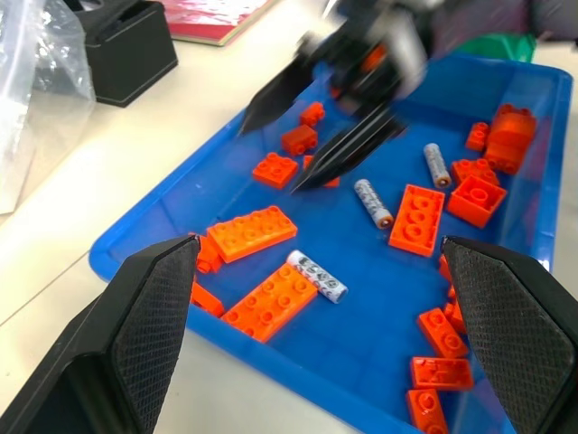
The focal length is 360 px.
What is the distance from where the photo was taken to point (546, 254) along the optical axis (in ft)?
0.610

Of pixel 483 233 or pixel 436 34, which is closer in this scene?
pixel 436 34

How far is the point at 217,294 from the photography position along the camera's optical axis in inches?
9.40

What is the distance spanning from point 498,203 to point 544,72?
155 mm

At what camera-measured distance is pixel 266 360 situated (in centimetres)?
15.7

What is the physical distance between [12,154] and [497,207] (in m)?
0.395

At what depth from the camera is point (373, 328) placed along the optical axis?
0.220 m

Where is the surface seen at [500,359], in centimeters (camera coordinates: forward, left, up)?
(7.4, -4.5, -2.9)

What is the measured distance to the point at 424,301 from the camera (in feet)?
0.753

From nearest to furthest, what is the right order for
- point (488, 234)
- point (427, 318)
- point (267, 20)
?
point (427, 318), point (488, 234), point (267, 20)

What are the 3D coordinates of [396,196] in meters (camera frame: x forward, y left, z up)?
(0.291, -0.088, 0.019)

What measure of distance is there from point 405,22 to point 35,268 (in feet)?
1.039

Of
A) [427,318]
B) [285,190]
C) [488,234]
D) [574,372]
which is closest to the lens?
[574,372]

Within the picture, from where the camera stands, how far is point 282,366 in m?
0.155

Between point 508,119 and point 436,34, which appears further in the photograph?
point 508,119

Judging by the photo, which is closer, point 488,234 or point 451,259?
point 451,259

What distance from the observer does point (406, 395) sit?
188 mm

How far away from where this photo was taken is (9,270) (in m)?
0.274

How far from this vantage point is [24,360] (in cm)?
22.6

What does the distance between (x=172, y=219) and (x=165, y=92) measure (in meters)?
0.268

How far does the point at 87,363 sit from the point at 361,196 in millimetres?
249

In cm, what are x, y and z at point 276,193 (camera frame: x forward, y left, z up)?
(30.1, 1.1, 2.3)

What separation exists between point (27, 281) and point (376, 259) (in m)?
0.262
